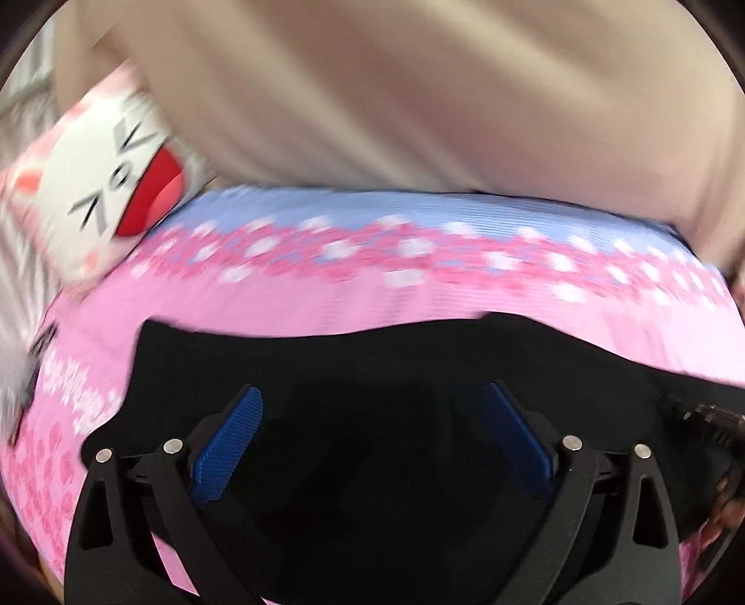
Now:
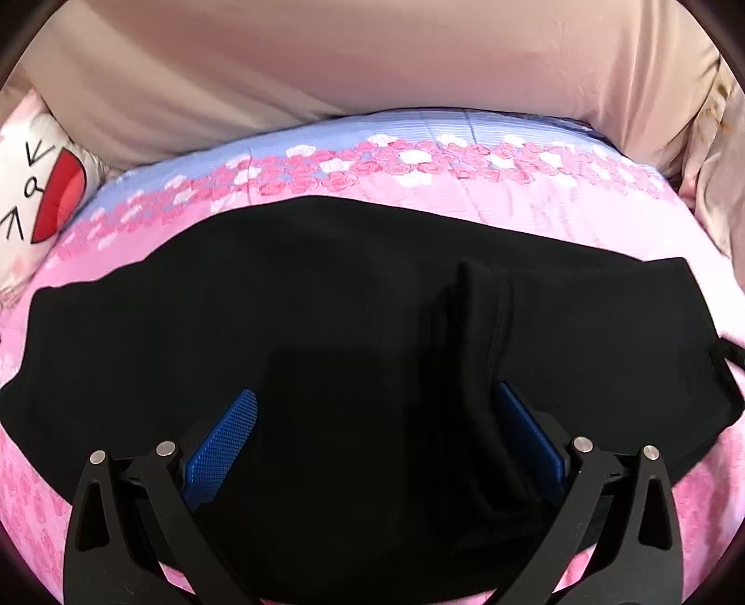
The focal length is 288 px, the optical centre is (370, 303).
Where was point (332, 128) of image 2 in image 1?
[480, 206]
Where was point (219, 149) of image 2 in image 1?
[357, 196]
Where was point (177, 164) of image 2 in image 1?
[307, 198]
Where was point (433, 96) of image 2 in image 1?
[570, 195]
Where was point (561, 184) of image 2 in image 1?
[658, 301]
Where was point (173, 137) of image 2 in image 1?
[307, 169]
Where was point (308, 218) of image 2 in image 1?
[531, 342]
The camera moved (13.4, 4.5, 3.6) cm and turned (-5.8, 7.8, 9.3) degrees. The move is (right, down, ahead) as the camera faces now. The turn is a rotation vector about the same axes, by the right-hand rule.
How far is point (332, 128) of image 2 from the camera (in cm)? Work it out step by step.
Same point in image 1: (480, 206)
Lens distortion: too large to triangulate
Estimated depth: about 34.7 cm
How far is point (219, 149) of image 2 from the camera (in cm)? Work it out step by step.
Same point in image 1: (357, 196)
Lens distortion: too large to triangulate
Estimated depth: about 35.6 cm
